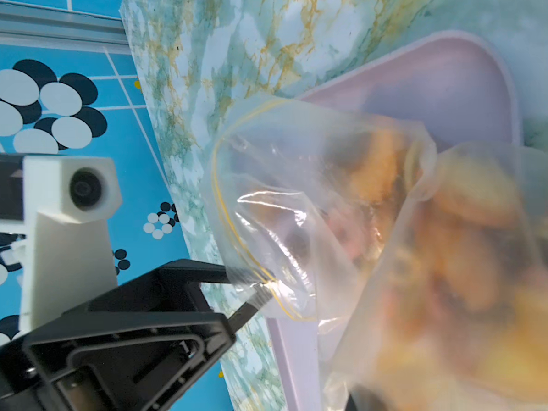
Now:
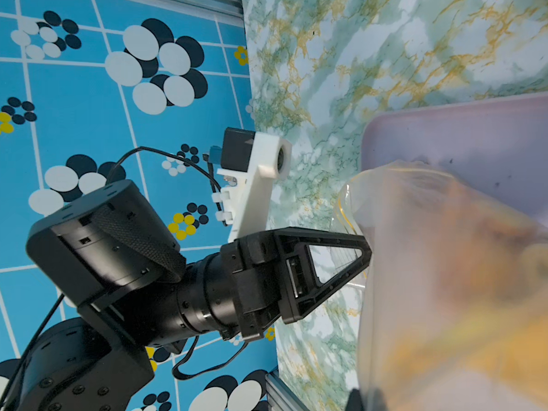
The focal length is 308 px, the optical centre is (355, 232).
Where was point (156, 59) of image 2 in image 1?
[37, 103]
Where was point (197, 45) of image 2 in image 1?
[87, 81]
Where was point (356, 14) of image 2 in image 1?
[203, 20]
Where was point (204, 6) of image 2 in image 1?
[87, 38]
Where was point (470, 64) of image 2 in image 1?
[296, 55]
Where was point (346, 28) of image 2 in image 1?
[200, 38]
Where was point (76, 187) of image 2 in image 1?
out of view
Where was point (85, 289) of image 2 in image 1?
moved
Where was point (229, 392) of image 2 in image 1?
out of view
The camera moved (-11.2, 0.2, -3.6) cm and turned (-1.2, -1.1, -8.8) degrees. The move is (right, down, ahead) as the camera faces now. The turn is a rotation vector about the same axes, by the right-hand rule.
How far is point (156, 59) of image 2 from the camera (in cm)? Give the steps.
Same point in image 1: (37, 103)
Lens distortion: small, but non-square pixels can throw off triangulation
Depth by eye ~ 50.9 cm
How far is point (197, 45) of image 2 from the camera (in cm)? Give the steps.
Same point in image 1: (87, 81)
Lens distortion: small, but non-square pixels can throw off triangulation
Depth by eye ~ 54.4 cm
